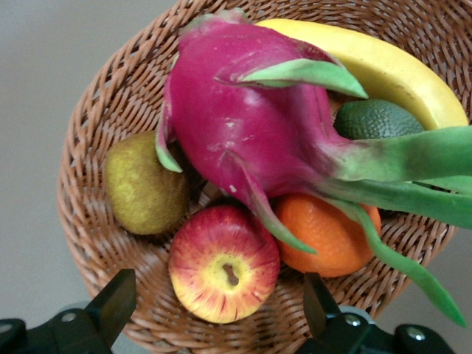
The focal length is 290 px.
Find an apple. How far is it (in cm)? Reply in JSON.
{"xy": [223, 254], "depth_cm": 16.7}
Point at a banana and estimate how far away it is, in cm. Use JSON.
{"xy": [391, 74], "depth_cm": 21.1}
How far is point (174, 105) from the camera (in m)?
0.167
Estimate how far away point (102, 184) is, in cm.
19.3
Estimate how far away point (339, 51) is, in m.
0.220
